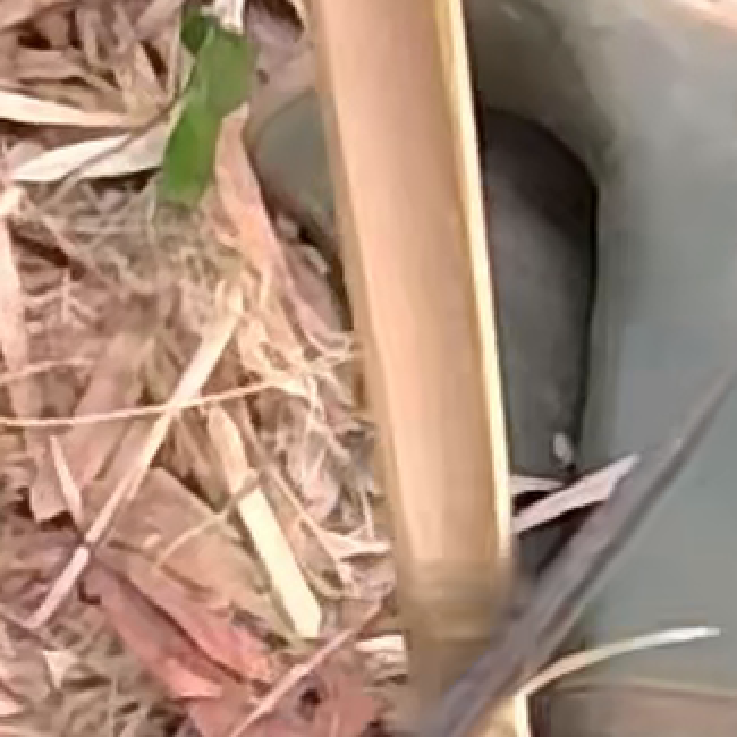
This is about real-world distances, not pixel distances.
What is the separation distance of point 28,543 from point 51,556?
0.010 m

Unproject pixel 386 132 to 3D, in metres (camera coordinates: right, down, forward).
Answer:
(0.002, -0.034, 0.259)

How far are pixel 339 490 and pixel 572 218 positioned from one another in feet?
0.524

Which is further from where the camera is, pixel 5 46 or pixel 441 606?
pixel 5 46

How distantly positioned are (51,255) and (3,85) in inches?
4.93

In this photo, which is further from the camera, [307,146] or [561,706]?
[307,146]

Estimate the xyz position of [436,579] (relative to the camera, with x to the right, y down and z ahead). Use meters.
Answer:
(0.012, 0.037, 0.310)

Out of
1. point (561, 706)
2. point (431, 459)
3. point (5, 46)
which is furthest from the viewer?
point (5, 46)

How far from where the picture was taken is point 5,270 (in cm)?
75.4

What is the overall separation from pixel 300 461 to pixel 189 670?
0.359 ft

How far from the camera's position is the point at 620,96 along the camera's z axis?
2.342 ft

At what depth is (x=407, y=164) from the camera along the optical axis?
26.3 cm

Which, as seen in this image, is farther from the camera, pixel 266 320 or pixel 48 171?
pixel 48 171

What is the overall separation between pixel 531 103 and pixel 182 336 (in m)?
0.173

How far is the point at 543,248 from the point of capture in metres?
0.772

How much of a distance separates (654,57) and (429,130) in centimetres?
46.4

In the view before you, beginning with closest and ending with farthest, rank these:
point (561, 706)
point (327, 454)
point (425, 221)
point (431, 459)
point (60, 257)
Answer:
point (425, 221) < point (431, 459) < point (561, 706) < point (327, 454) < point (60, 257)

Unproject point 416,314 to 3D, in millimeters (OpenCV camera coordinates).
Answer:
(7, -8, 280)

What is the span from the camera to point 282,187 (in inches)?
30.83

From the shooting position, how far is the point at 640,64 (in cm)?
70.6

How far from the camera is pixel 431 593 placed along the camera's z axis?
31.2 centimetres

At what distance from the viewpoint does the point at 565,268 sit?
76.9cm

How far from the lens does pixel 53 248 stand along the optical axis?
2.573 feet
